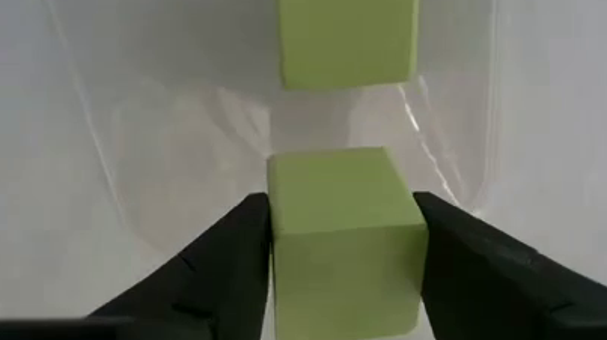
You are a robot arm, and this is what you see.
What is the depth value of the yellow-green block seen at (350,235)? A rough figure will do. -> 9 cm
the yellow-green block seen at (350,235), width
A rough figure will do. -> 3 cm
